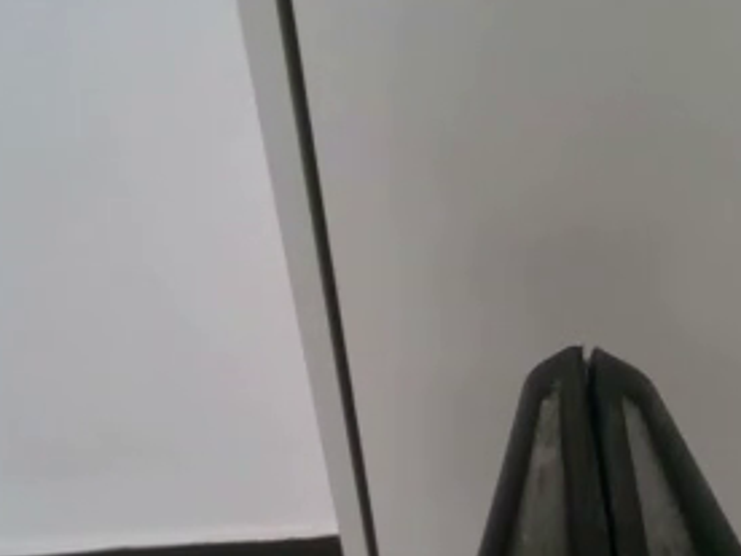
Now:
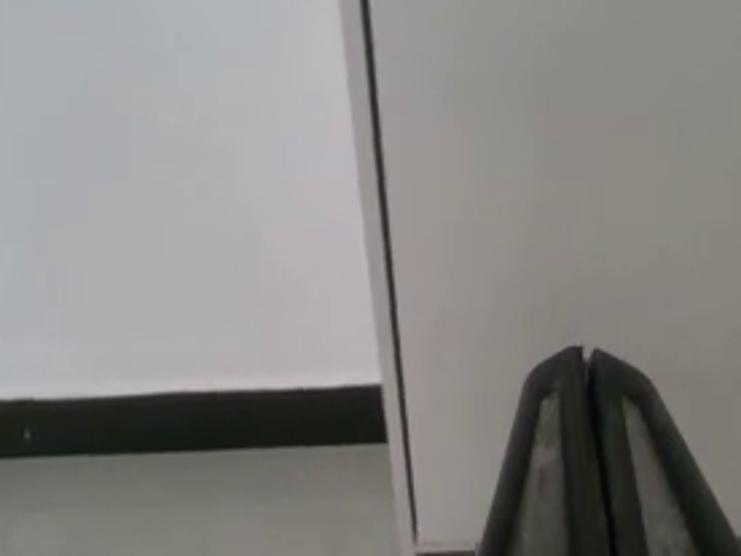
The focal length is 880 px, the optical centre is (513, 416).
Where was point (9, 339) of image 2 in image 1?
out of view
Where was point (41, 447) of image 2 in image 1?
out of view
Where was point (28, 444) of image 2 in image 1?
out of view
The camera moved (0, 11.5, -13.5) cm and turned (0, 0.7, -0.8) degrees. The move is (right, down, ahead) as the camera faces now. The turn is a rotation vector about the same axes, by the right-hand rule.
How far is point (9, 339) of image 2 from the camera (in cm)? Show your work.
In image 1: out of view, so can't triangulate
Depth by eye ≈ 73.8 cm
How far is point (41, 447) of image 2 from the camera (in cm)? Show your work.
In image 1: out of view, so can't triangulate
Depth by eye ≈ 79.7 cm
